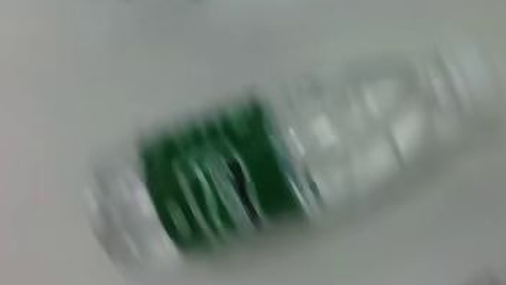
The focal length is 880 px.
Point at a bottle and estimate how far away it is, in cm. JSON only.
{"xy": [307, 153], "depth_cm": 36.8}
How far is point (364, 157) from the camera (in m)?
0.40
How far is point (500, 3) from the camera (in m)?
0.45
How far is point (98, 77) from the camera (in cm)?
50.6
